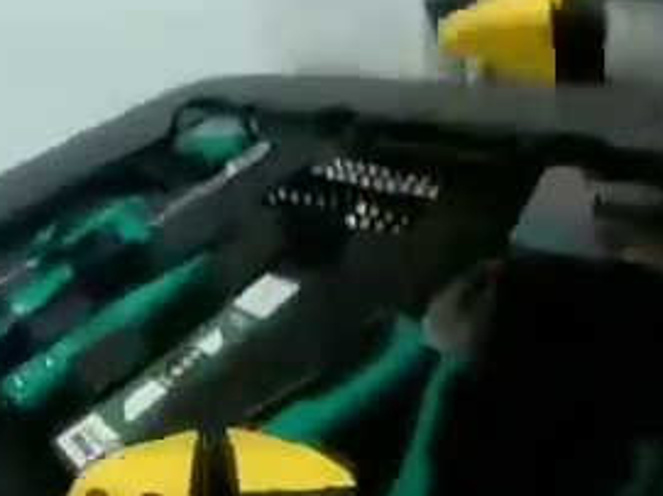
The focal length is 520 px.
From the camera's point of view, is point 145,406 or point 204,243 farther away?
point 204,243
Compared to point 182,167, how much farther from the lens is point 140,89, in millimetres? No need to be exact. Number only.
258
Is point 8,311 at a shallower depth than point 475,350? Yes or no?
No
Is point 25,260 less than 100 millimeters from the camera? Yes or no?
No
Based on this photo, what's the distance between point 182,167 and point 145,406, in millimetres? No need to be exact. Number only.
195
